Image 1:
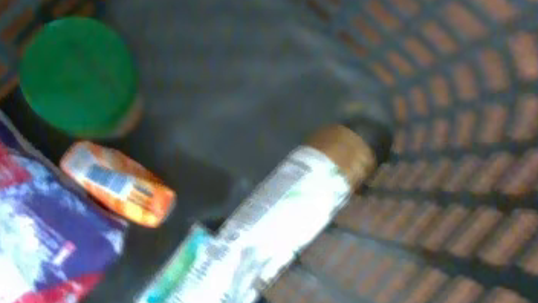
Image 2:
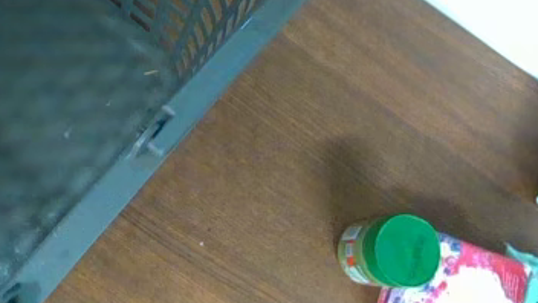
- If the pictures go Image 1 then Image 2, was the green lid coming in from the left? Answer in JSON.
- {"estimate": "yes"}
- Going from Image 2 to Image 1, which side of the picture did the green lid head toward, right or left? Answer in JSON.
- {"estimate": "left"}
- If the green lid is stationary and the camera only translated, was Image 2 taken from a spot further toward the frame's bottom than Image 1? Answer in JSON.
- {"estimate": "no"}
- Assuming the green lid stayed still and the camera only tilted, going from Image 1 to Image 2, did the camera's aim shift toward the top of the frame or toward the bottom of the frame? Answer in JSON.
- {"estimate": "toward the top of the frame"}
